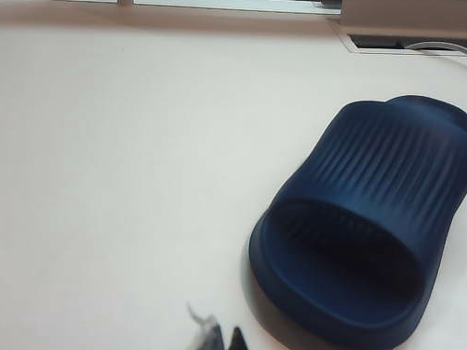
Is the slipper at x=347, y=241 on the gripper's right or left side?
right

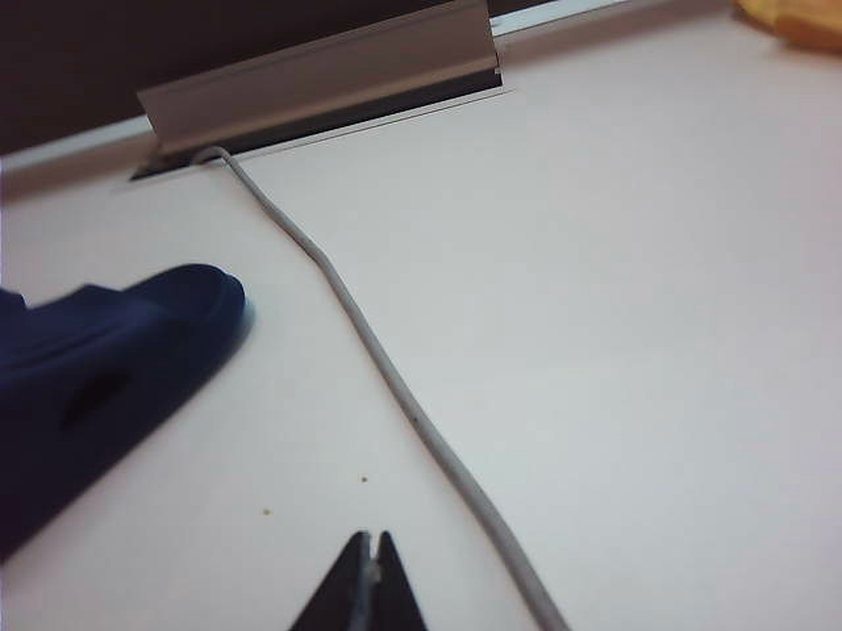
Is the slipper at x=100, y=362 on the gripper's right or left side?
left

